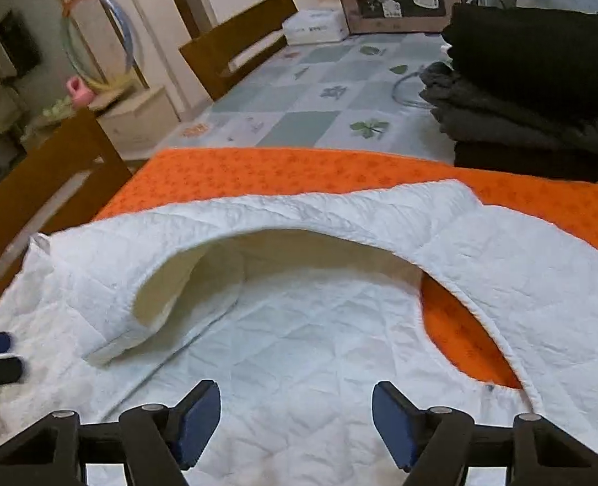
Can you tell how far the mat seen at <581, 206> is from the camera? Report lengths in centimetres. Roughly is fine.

It's 32 cm away.

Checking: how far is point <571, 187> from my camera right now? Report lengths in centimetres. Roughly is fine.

About 34 cm from the camera.

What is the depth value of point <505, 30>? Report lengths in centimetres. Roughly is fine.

34 cm.

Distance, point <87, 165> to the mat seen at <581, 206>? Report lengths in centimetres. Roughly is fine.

Looks like 78 cm.

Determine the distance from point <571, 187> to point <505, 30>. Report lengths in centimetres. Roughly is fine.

Around 17 cm, point to point.

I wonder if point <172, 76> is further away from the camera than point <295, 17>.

yes

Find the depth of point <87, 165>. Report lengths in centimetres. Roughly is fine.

Looks like 71 cm.

